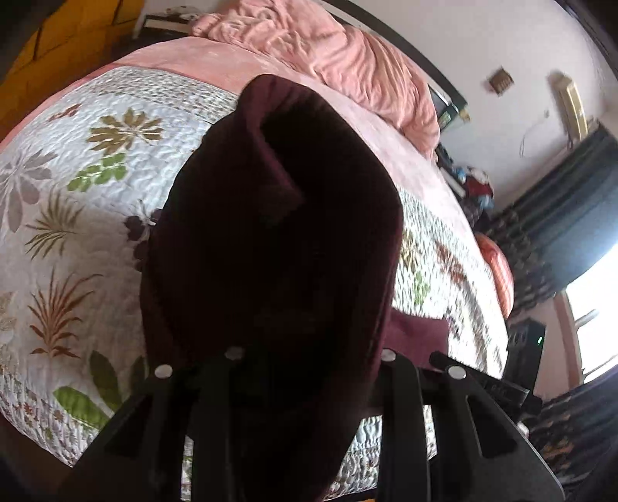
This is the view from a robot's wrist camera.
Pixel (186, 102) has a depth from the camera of 0.349 m.
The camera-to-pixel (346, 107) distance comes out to 0.889 m.
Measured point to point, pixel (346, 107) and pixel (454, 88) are 1.330 m apart.
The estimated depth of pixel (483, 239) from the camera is 1.304 m.
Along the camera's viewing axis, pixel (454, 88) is 1.321 m out.
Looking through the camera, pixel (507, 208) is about 2.134 m away.
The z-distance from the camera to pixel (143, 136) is 0.264 m.
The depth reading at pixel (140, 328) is 0.170 m.
